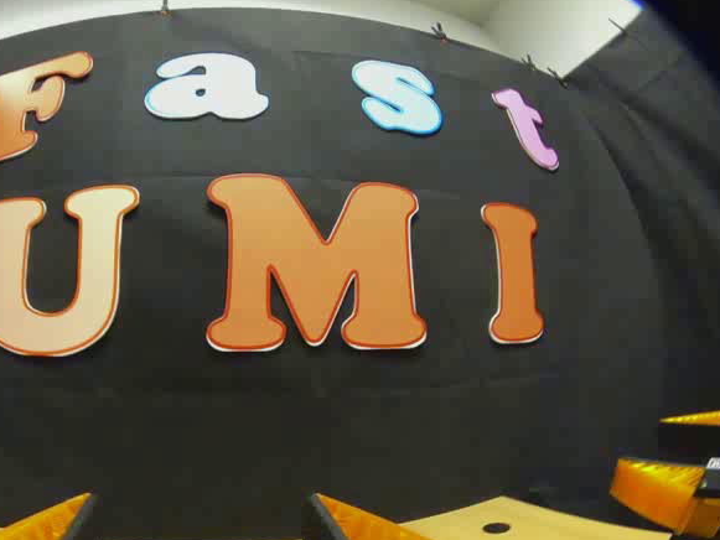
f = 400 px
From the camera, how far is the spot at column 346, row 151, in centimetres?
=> 72.6 cm
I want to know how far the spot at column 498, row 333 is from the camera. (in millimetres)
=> 728 mm
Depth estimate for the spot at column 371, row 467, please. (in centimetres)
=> 62.4 cm
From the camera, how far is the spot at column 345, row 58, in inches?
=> 31.5 in
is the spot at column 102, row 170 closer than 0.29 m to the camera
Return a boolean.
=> False
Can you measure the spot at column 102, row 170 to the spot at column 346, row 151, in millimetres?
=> 440 mm
